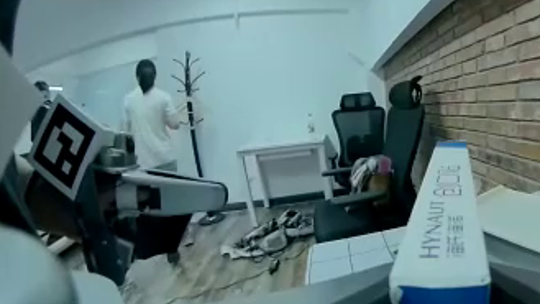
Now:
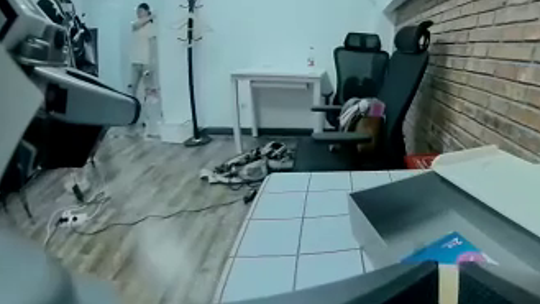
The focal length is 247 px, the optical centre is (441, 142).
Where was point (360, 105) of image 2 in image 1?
[368, 164]
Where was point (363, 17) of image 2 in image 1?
[353, 77]
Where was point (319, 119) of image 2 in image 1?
[328, 182]
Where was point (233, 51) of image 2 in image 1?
[234, 128]
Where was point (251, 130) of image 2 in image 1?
[263, 202]
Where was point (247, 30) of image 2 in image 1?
[245, 106]
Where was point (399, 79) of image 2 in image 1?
[401, 133]
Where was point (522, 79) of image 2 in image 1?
[513, 117]
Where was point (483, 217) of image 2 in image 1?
[504, 249]
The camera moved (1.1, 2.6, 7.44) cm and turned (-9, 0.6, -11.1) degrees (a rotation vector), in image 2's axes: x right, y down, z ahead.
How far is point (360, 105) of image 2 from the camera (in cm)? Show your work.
Same point in image 1: (368, 164)
Lens distortion: small
Corrected for the turn = (368, 164) rotated by (9, -0.6, 11.1) degrees = (366, 111)
Disparity in x = 366 - 360 = 6 px, too small to triangulate
Depth ≈ 119.2 cm
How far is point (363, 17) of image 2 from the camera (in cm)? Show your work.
Same point in image 1: (353, 77)
Lens distortion: too large to triangulate
Depth ≈ 240.6 cm
